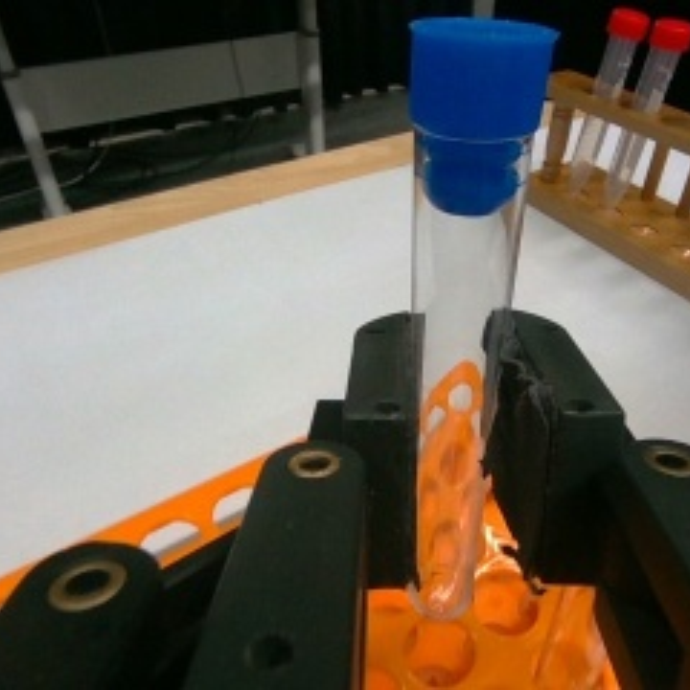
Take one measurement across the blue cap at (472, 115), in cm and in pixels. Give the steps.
True size ≈ 1.2 cm
Endpoints: (412, 112), (539, 120)
Size in the image = √((539 - 412)² + (120 - 112)²) = 127 px
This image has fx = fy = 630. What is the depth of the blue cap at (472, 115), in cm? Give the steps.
Depth = focal length × true size / size in the image = 630 × 1.2 / 127 = 6.0 cm
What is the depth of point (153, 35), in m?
1.809
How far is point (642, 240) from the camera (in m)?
0.389
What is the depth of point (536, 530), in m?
0.080
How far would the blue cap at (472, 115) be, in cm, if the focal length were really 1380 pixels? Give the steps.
Depth = focal length × true size / size in the image = 1380 × 1.2 / 127 = 13.0 cm
